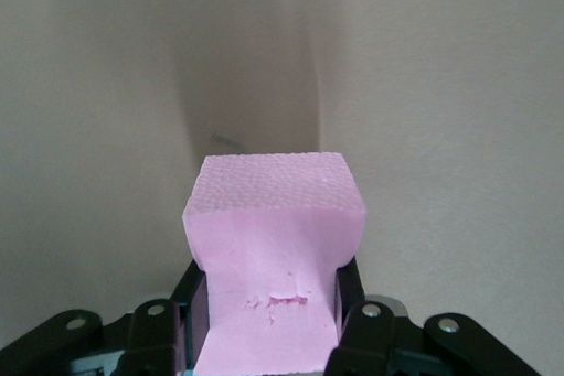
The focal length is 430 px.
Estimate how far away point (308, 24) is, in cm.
21.2
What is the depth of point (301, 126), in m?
0.227
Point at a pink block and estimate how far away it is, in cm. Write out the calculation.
Location: (274, 221)
Edges: (200, 267), (348, 262)
Apparent size = √((348 - 200)² + (267 - 262)²) = 148 px
Actual size ≈ 4.9 cm
Depth = focal length · actual size / apparent size = 430 · 4.9 / 148 = 14.2 cm
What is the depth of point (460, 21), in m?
0.207
